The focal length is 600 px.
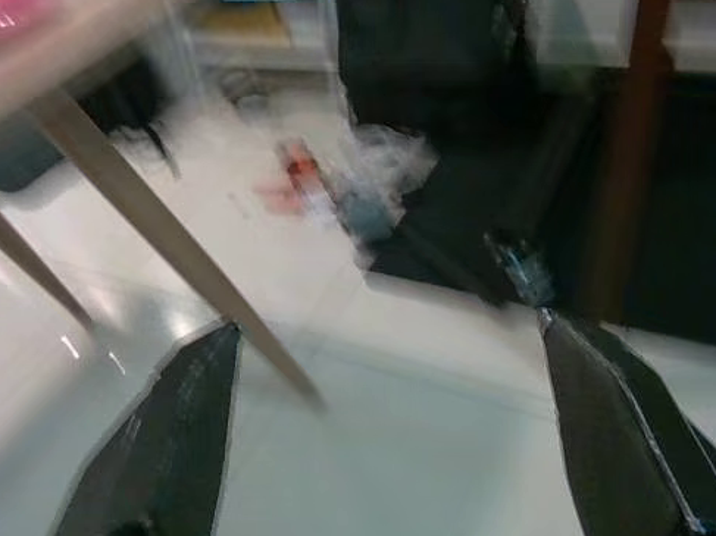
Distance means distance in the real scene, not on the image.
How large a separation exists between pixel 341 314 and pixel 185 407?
3.380 ft

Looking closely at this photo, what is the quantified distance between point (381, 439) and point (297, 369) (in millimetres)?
162

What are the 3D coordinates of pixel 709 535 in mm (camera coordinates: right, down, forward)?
(39, 29, 67)

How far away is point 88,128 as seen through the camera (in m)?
0.591

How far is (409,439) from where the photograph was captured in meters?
0.889

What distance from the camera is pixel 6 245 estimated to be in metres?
1.010

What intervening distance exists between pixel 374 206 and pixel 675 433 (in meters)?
1.253

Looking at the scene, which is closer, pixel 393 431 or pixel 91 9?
pixel 91 9

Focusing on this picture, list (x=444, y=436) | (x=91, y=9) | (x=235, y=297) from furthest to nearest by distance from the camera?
(x=444, y=436) → (x=235, y=297) → (x=91, y=9)

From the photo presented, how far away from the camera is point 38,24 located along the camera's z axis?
505 millimetres

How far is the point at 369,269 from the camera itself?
1.196m

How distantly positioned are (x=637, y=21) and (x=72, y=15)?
513 mm

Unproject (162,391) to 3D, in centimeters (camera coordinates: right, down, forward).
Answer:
(-2.8, 1.8, 8.7)

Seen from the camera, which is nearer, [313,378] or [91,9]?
[91,9]

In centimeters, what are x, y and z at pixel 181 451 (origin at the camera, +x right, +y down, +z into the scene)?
(-2.3, 2.4, 7.7)

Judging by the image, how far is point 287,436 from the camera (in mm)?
916

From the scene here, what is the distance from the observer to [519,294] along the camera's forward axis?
1075 millimetres

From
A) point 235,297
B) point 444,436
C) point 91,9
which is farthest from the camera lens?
point 444,436

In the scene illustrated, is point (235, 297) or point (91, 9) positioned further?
point (235, 297)

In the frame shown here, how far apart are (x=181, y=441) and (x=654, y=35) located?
2.045 feet

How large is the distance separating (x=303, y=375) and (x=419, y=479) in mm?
227

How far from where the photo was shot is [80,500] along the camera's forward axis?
7.0 cm

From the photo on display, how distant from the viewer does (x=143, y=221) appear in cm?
67.0
